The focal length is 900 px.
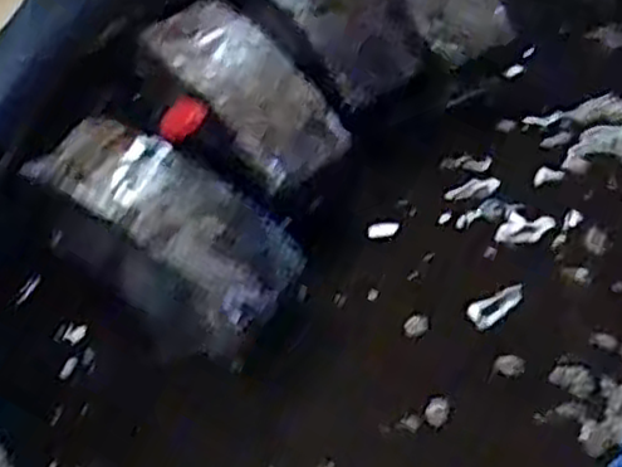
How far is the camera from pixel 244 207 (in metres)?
0.514

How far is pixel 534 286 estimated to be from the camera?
55.2cm

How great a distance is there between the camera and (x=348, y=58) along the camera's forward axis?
59.9 centimetres

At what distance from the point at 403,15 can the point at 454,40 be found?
3.9cm

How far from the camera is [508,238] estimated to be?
57.1cm

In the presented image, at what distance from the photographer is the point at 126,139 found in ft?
1.744

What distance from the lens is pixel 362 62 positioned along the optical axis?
599 mm

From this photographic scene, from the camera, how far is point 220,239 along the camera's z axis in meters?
0.498

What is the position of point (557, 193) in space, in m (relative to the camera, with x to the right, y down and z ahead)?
(0.162, -0.027, 0.584)

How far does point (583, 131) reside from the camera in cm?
61.4

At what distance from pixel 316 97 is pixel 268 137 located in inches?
1.58

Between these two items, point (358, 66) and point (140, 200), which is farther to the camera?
point (358, 66)

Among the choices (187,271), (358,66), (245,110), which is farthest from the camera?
(358,66)

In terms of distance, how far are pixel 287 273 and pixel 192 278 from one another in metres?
0.052

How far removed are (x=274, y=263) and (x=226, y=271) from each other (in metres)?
0.027

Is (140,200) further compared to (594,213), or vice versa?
(594,213)

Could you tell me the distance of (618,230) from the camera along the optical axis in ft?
1.875

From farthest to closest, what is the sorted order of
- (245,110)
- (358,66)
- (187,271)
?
1. (358,66)
2. (245,110)
3. (187,271)

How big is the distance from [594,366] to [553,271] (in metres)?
0.069

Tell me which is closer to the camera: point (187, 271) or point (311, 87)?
point (187, 271)

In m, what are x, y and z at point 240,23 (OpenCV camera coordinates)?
(-0.045, -0.134, 0.576)

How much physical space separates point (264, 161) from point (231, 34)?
0.093m

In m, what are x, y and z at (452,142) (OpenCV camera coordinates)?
(0.097, -0.062, 0.610)
